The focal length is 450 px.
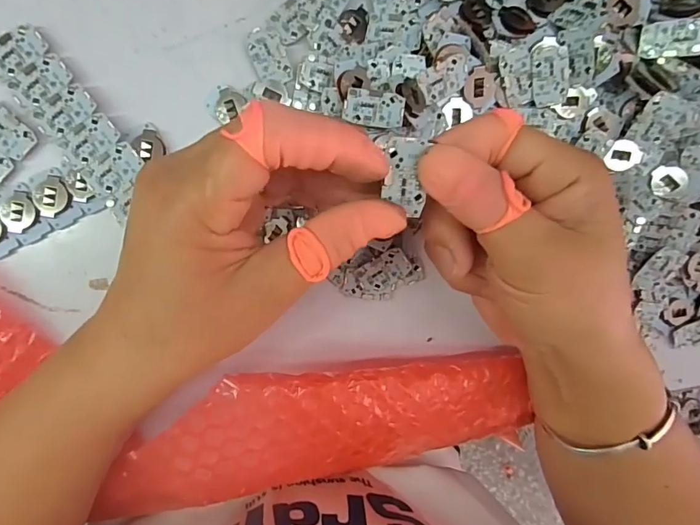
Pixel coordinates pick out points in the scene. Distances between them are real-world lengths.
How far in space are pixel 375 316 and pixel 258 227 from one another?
108mm

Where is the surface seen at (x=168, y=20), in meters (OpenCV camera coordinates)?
(-0.095, -0.125, 0.231)

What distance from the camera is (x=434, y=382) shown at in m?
0.232

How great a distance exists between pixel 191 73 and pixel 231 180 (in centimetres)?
13.0

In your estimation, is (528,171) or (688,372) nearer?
(528,171)

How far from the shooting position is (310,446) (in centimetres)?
21.0

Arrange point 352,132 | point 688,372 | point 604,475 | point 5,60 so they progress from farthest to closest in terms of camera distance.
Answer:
point 688,372 → point 604,475 → point 5,60 → point 352,132

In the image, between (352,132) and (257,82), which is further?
(257,82)

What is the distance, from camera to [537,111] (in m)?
0.262

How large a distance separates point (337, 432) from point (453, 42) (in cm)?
21.0

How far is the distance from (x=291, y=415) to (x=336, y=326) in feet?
0.249

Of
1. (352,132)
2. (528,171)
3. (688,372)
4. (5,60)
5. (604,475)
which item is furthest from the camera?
(688,372)

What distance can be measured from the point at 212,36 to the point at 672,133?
0.258 meters

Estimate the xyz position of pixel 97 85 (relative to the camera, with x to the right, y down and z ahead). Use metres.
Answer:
(-0.129, -0.090, 0.224)

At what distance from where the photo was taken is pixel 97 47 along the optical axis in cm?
22.3

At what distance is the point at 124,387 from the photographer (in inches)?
6.59

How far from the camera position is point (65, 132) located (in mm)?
219

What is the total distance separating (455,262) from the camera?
0.606 ft

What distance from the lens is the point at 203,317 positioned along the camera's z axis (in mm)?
159

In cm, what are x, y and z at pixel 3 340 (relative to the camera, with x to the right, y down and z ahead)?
(-17.6, 4.0, 21.6)

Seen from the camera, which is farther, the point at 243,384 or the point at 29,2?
the point at 29,2

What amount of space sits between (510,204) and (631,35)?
0.588ft

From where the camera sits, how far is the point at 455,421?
253mm
